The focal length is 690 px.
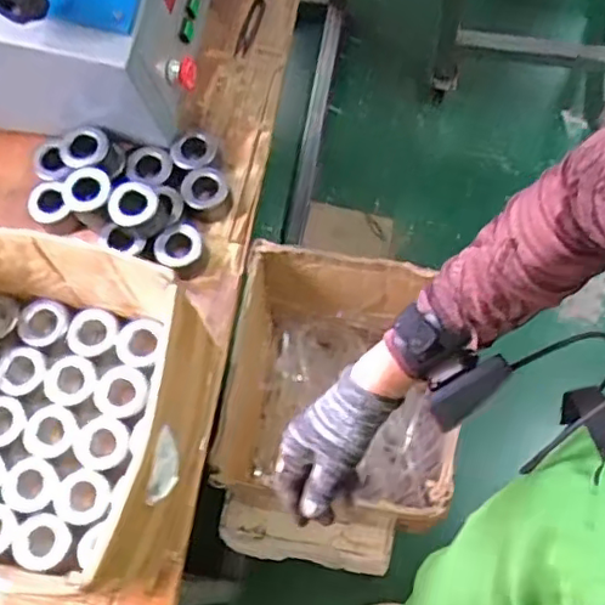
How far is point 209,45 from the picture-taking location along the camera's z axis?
3.396ft

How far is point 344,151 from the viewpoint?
5.544ft

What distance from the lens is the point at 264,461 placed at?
107.9 cm

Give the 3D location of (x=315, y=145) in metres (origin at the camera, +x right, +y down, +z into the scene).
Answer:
(0.035, -0.360, 1.690)

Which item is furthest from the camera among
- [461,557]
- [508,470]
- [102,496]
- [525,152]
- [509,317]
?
[525,152]

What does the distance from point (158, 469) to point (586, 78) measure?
1.312 meters

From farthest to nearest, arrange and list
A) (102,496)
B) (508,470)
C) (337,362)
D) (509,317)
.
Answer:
(508,470) > (337,362) > (102,496) > (509,317)

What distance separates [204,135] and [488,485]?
2.660ft

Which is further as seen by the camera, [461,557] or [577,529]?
[461,557]

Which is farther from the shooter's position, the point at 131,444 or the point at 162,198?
the point at 162,198

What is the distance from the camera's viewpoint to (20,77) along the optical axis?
89.4 cm

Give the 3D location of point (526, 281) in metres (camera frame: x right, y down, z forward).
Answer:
(0.156, -0.014, 0.474)

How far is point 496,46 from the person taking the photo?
1.507 meters

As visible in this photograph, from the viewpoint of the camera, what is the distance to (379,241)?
59.71 inches

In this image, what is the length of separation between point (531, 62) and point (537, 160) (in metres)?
0.237

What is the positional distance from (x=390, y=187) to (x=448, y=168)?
0.477ft

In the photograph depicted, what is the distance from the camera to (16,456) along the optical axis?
2.567ft

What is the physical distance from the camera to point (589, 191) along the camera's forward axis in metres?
0.415

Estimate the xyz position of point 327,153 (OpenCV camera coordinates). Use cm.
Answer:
(6.3, -33.7, 166.6)

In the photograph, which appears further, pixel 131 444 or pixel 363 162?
pixel 363 162

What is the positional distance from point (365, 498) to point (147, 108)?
0.622 meters

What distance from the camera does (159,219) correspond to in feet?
2.898

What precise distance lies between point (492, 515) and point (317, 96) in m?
1.250
